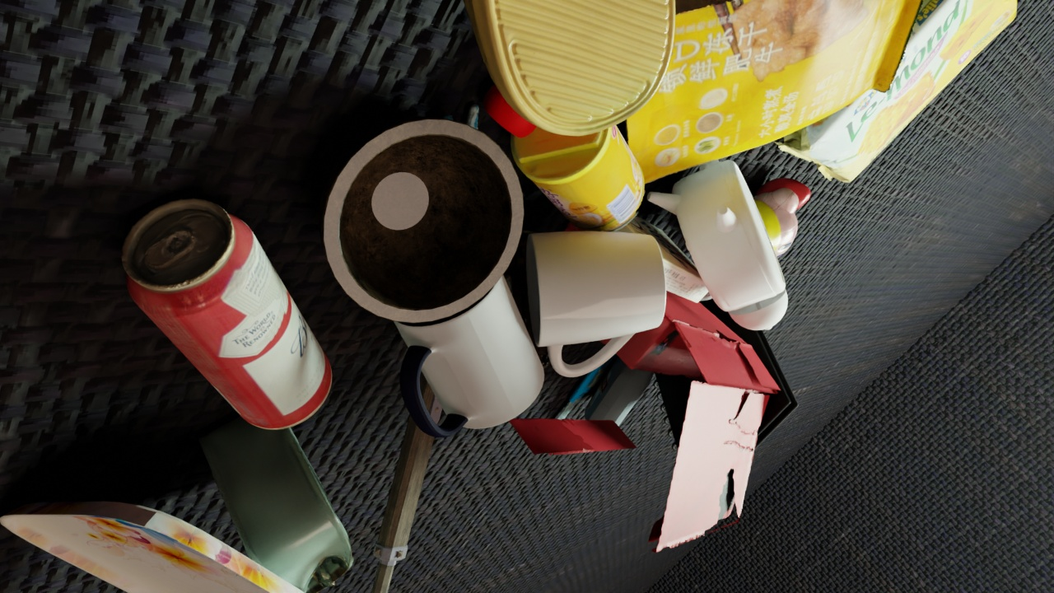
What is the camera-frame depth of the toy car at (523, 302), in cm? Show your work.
Edges: (522, 233), (545, 375)
True span parallel to the image plane ≈ 11.5 cm
Apparent span = √((545 − 522)² + (375 − 233)²) = 144 px
Focal length ≈ 760 px
Distance = focal length × true span ÷ apparent span = 760 × 11.5 ÷ 144 = 60.7 cm
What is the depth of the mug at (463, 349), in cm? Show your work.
Edges: (417, 424), (544, 369)
True span parallel to the image plane ≈ 9.4 cm
Apparent span = √((544 − 417)² + (424 − 369)²) = 138 px
Distance = focal length × true span ÷ apparent span = 760 × 9.4 ÷ 138 = 51.8 cm
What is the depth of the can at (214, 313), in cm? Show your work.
Edges: (146, 213), (322, 405)
True span parallel to the image plane ≈ 15.2 cm
Apparent span = √((322 − 146)² + (405 − 213)²) = 260 px
Distance = focal length × true span ÷ apparent span = 760 × 15.2 ÷ 260 = 44.4 cm
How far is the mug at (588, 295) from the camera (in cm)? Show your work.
Edges: (579, 231), (579, 377)
True span parallel to the image plane ≈ 10.6 cm
Apparent span = 377 − 231 = 146 px
Distance = focal length × true span ÷ apparent span = 760 × 10.6 ÷ 146 = 55.2 cm
